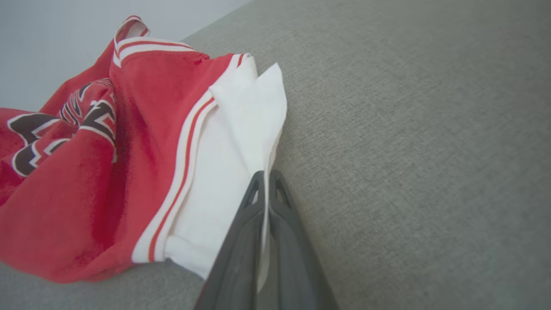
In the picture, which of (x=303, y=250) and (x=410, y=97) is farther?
(x=410, y=97)

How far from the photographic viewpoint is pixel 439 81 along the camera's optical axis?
0.367ft

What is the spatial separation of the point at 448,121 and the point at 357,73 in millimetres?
60

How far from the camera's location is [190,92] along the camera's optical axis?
0.172 m

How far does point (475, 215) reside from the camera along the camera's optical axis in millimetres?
78

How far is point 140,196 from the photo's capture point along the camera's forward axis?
132 millimetres

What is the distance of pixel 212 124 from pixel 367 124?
0.103 m

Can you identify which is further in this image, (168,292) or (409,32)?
(409,32)

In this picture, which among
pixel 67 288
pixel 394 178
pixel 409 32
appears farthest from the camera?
pixel 409 32

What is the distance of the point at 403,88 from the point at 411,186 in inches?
2.40

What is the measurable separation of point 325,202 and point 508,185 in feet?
0.241

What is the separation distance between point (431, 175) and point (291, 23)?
0.199 m

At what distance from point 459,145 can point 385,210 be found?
0.046m

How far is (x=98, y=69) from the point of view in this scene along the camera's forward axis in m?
0.218

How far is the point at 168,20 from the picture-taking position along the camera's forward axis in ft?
1.467

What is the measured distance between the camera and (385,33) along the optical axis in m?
0.148

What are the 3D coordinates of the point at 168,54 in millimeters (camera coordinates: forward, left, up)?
(177, 94, 101)

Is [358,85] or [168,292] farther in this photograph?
[358,85]

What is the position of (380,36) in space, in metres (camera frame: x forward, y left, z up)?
(0.148, -0.074, 0.097)

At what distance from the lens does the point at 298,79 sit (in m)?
0.150

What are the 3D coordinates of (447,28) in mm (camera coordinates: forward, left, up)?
(131, -111, 94)

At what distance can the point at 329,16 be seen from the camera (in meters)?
0.192

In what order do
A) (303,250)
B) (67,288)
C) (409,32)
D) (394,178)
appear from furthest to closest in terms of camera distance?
(409,32), (67,288), (394,178), (303,250)
